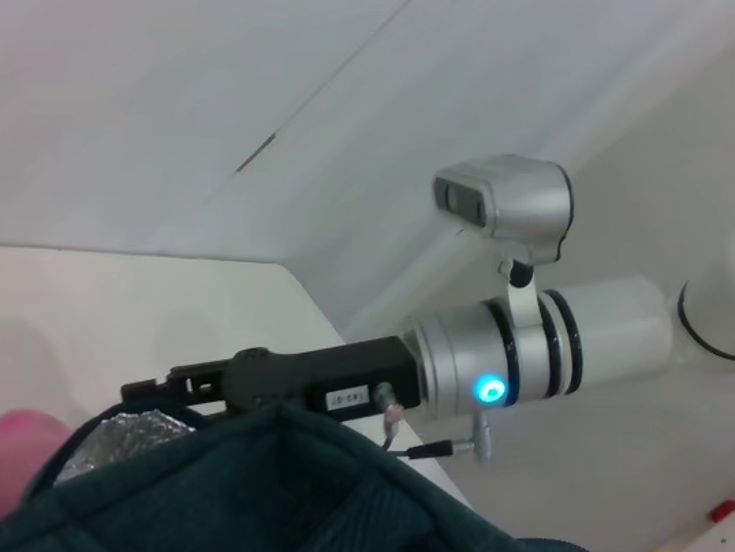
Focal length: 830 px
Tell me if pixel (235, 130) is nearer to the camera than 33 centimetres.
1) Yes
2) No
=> 2
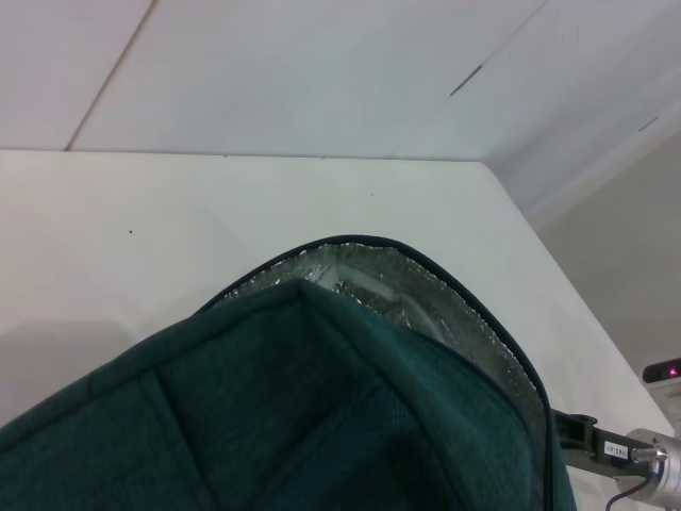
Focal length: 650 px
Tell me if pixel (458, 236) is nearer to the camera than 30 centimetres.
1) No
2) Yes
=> 1
